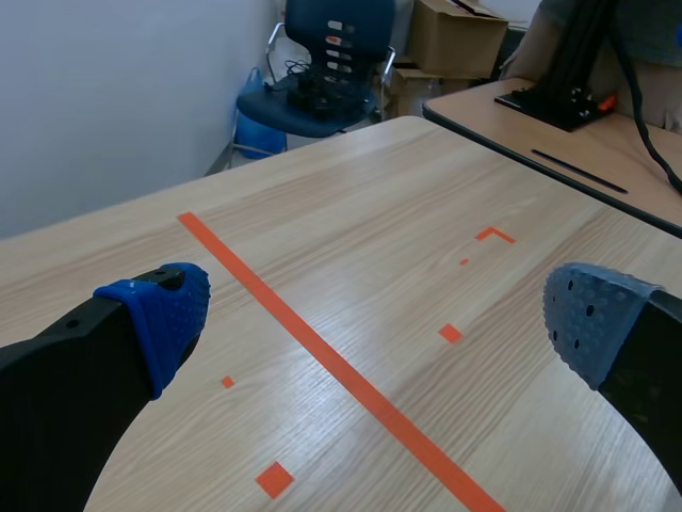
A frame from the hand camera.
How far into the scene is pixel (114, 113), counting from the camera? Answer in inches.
roughly 42.6 inches
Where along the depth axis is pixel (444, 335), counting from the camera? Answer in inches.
roughly 16.5 inches
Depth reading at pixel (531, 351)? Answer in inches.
roughly 16.4 inches
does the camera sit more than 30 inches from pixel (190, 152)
yes
